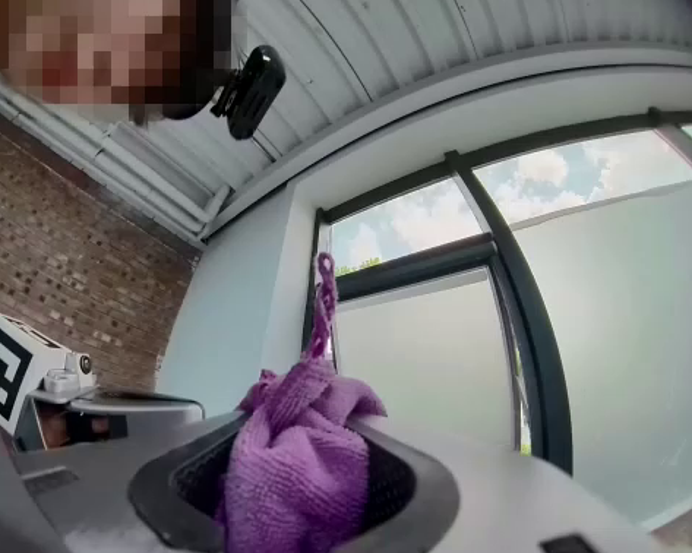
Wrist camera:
Q1. In this image, is point 104,277 over 230 centimeters away from the camera? Yes or no?
A1. No.

Q2. From where this photo was taken, how far away is point 116,215? In cm, please. Tell me briefly.
A2. Somewhere near 108.7 centimeters.

Q3. Guess how far point 209,272 is from the lens. In cm, please. Tell me briefly.
A3. Estimated at 140.0 centimeters.

Q4. Next, the distance between point 116,215 and point 426,243. In cm, please. Tell me briefly.
A4. I get 209.7 centimeters.

